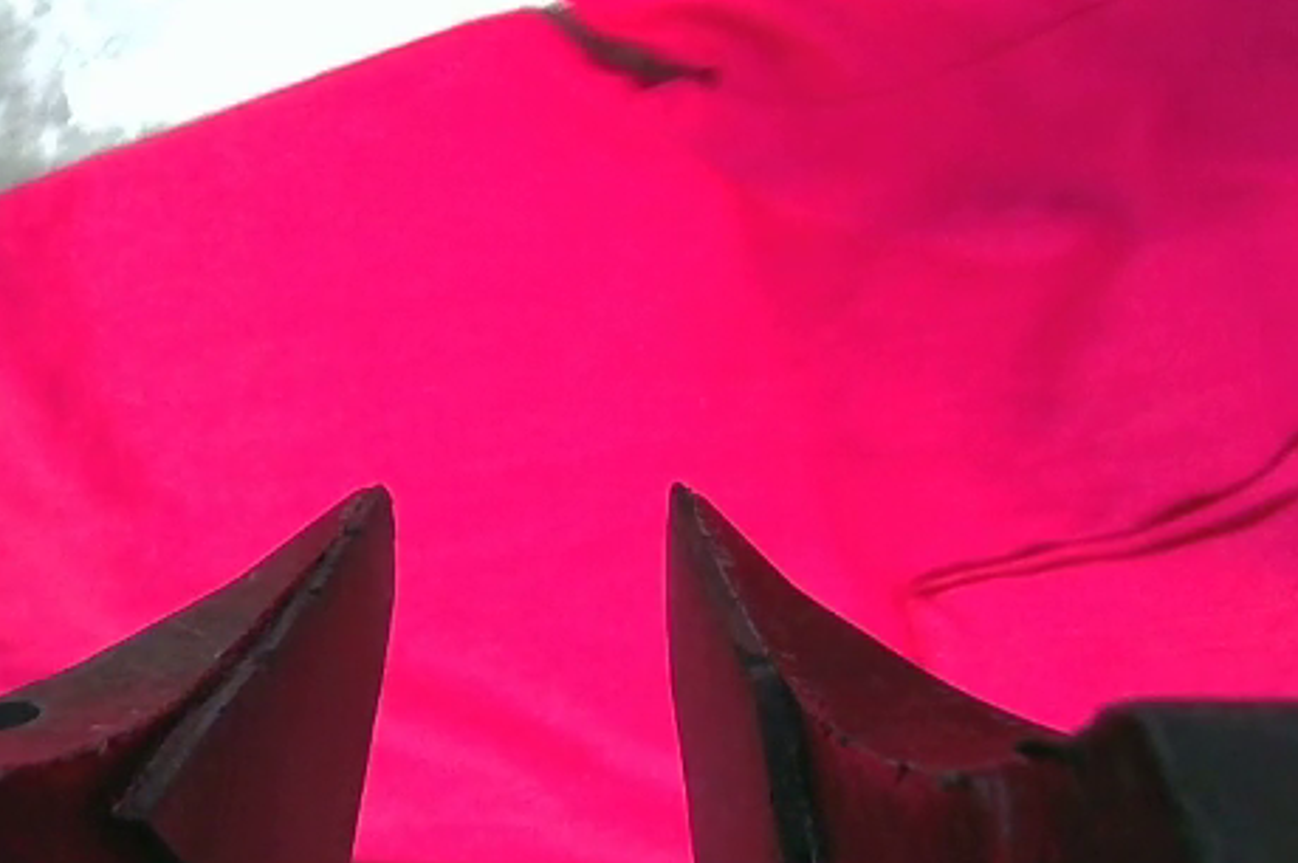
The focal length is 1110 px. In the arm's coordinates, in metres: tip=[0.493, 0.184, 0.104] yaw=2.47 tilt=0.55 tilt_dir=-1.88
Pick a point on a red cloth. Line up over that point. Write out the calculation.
Red cloth: pixel (1014, 286)
Where the gripper would land: (629, 326)
Error right in the image ≈ 0.073 m
Error up in the image ≈ 0.012 m
Image right, in the arm's axes = (cos(yaw), sin(yaw)) = (cos(2.47), sin(2.47)) = (-0.783, 0.622)
Image up, in the arm's axes = (-sin(yaw), cos(yaw)) = (-0.622, -0.783)
Move = error right × image right + error up × image up = 0.073 × (-0.783, 0.622) + 0.012 × (-0.622, -0.783) = (-0.065, 0.036) m
New position = tip + move = (0.493, 0.184) + (-0.065, 0.036) = (0.428, 0.220) m
Distance to move = √((-0.065)² + 0.036²) = 0.074 m
Lined up before the move (within 0.02 m)? 0.074 ≥ 0.02, so no
